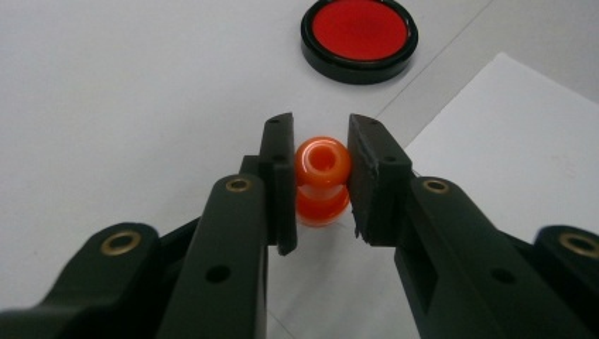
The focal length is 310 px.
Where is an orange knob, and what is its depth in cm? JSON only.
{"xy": [322, 161], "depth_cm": 10.8}
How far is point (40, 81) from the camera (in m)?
0.172
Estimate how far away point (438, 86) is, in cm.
17.4
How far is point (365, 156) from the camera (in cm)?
9.3
